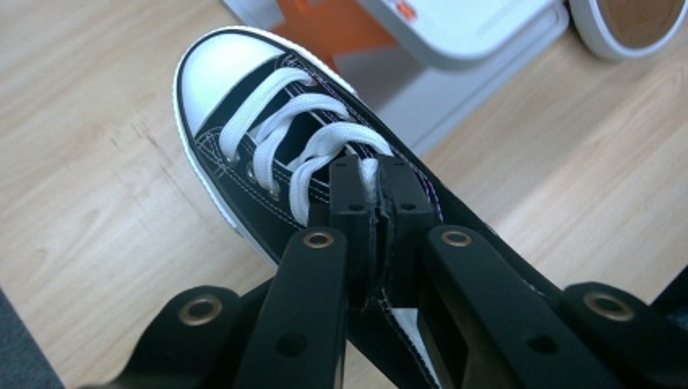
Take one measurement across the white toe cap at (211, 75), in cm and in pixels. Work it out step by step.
Physical size ≈ 4.6 cm
Edges: (181, 103), (253, 37)
Apparent size = sqrt((253 - 181)^2 + (103 - 37)^2) = 98 px
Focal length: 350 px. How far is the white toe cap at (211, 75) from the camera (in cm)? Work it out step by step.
Distance from the camera = focal length * physical size / apparent size = 350 * 4.6 / 98 = 16.4 cm
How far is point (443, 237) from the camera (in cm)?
7.9
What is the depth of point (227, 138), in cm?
15.7
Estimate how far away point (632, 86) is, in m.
0.331
